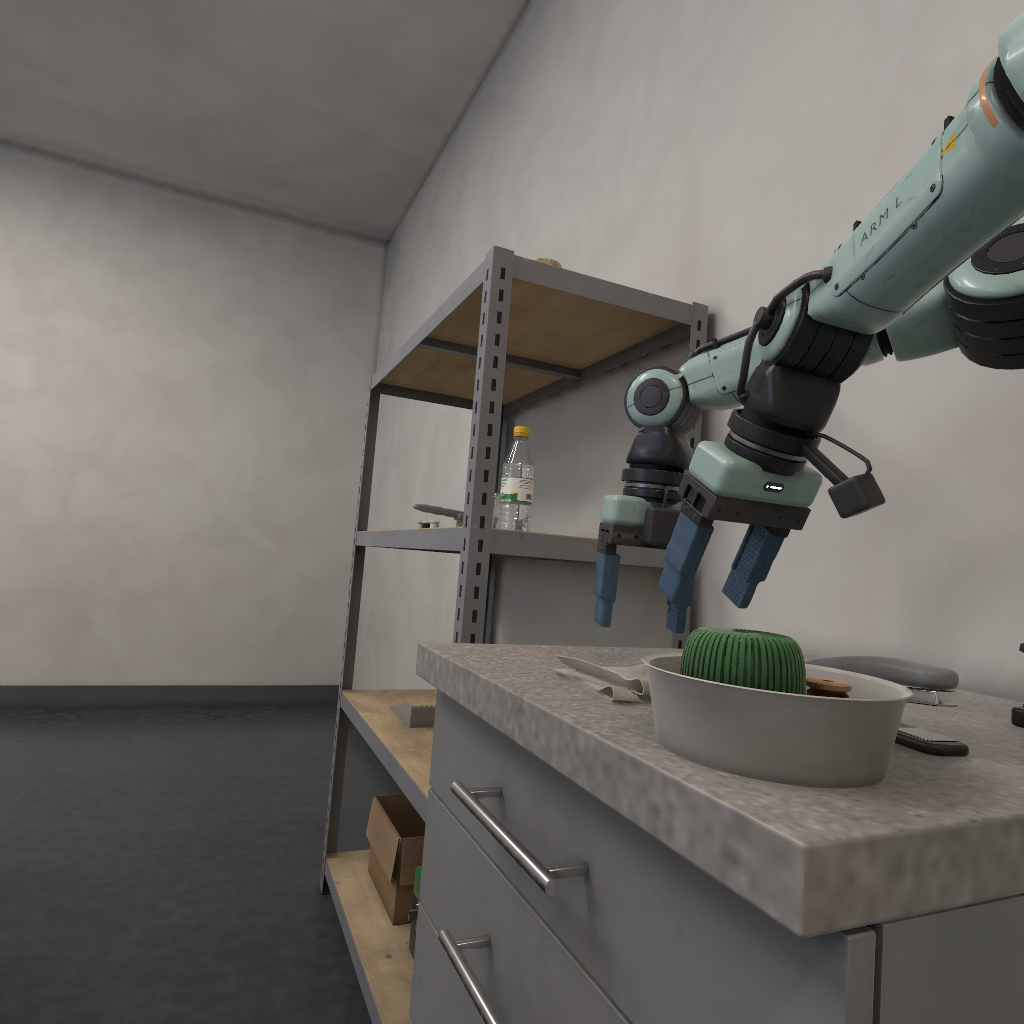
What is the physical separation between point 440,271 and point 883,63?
239.0 centimetres

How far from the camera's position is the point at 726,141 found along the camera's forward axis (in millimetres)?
1316

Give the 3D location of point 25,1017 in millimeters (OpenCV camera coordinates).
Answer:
(-968, 1006, 1329)

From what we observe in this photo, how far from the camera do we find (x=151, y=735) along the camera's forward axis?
324.1 centimetres

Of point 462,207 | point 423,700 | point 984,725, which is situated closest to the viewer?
point 984,725

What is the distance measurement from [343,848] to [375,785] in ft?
2.006

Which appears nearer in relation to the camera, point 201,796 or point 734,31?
point 734,31

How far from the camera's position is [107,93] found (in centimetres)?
311.9

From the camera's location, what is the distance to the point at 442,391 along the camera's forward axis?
2.080m

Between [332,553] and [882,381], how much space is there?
3.686m

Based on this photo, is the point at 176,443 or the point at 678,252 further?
the point at 176,443

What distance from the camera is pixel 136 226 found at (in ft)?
12.567

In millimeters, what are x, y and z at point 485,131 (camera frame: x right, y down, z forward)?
(-109, -1565, 2748)

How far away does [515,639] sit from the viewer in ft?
6.488

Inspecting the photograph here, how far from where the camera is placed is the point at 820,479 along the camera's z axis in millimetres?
530

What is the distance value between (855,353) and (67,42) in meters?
3.662

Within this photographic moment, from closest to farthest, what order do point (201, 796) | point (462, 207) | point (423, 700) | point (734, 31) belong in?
point (734, 31), point (423, 700), point (201, 796), point (462, 207)

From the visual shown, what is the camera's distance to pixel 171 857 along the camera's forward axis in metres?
2.034

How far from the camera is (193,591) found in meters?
3.883

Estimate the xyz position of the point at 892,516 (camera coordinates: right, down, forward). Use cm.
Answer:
(51.8, 0.6, 91.0)

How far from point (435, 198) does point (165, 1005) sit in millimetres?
3317

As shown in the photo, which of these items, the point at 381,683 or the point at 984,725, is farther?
the point at 381,683

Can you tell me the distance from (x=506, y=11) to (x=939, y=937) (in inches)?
117.59
